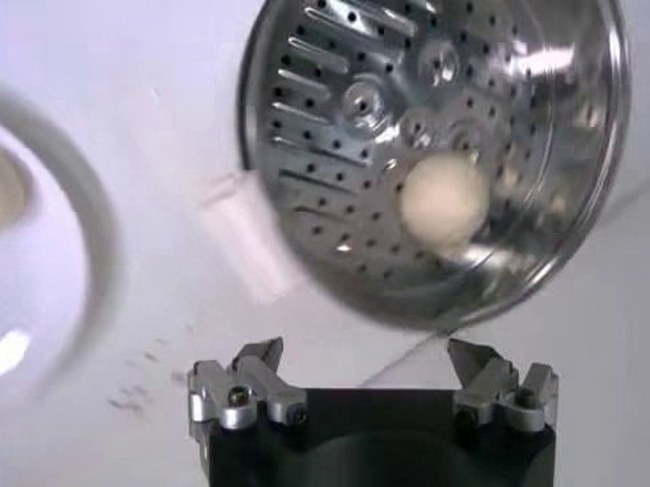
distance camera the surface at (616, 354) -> 46.2 cm
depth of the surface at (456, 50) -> 35.2 cm
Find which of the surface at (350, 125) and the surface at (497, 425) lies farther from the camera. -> the surface at (350, 125)
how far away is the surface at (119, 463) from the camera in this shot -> 49.8 cm
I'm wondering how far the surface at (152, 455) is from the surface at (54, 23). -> 45.3 cm
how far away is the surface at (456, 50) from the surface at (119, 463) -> 54.5 cm
